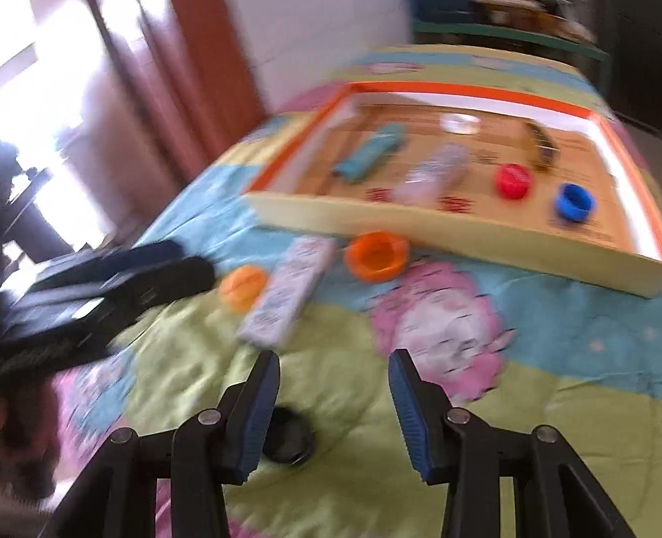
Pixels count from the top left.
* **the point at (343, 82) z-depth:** 16.9 inches
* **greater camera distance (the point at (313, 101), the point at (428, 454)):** the point at (313, 101)
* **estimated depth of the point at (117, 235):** 49.4 inches
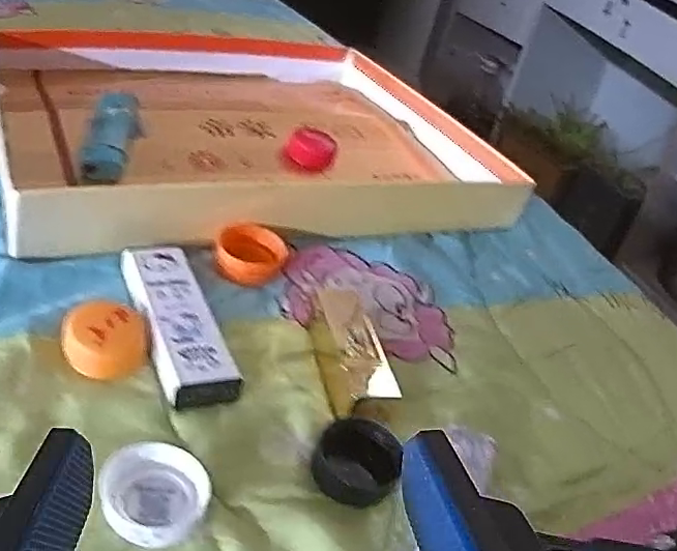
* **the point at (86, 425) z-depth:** 7.4 inches
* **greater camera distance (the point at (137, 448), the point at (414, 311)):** the point at (414, 311)
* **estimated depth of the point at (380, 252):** 12.4 inches
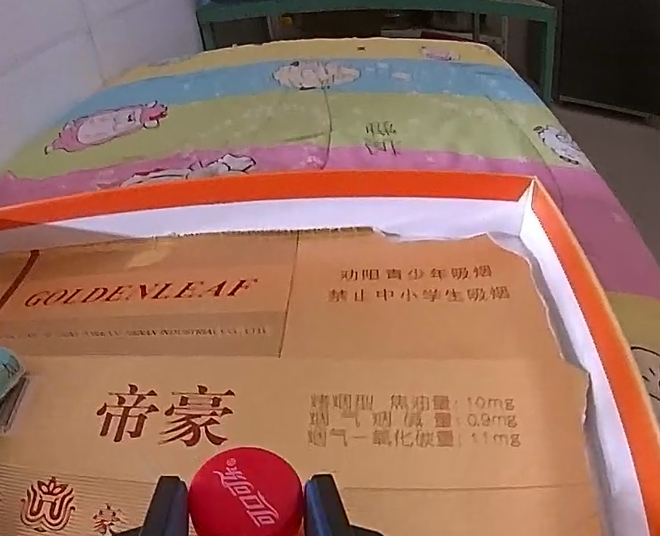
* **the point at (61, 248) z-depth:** 9.6 inches
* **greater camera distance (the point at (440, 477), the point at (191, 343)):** the point at (191, 343)
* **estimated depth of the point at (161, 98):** 18.1 inches
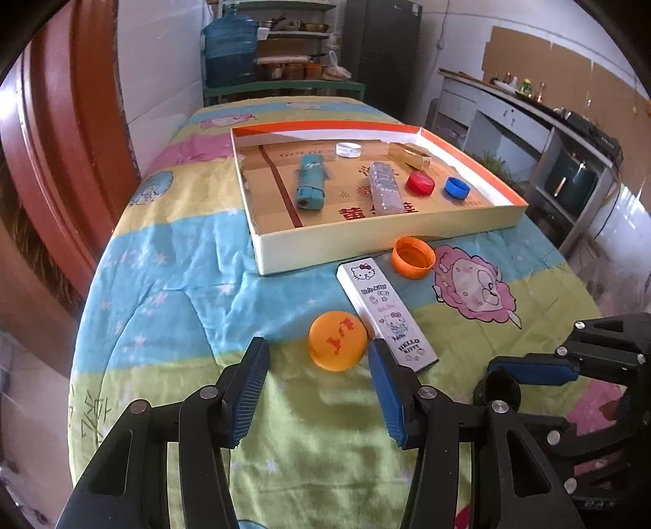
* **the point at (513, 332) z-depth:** 5.4 inches
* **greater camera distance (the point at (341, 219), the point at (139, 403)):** the point at (341, 219)
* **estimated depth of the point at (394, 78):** 66.7 inches
